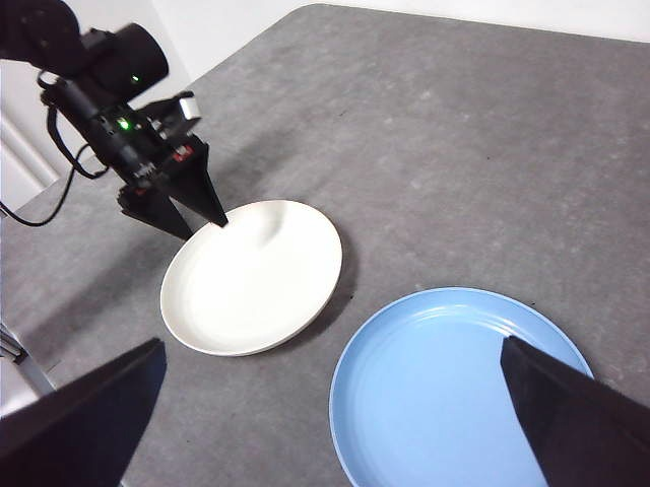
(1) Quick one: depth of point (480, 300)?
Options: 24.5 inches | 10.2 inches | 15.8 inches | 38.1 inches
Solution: 15.8 inches
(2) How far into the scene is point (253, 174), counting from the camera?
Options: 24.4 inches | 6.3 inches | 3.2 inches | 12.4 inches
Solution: 24.4 inches
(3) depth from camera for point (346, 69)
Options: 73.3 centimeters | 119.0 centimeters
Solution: 73.3 centimeters
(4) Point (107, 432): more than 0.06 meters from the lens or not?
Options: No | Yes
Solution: Yes
